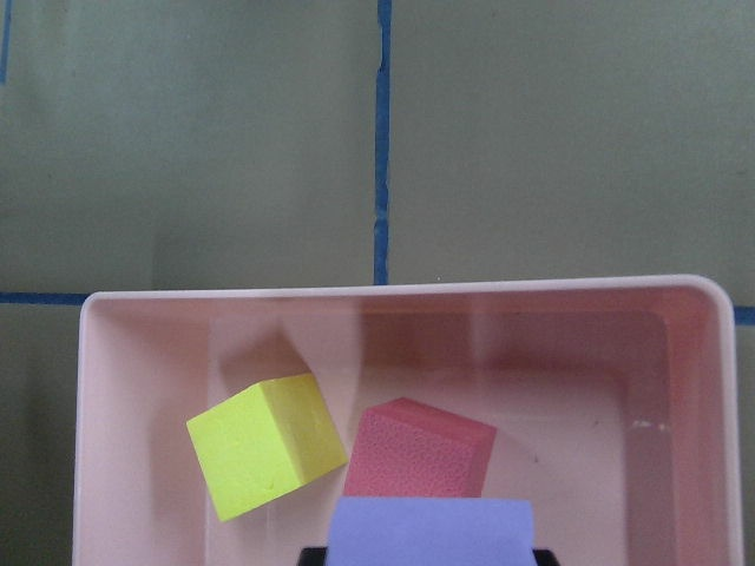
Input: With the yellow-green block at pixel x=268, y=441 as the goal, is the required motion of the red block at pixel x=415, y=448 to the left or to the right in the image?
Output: left
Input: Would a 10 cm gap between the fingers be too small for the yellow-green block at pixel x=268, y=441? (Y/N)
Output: N
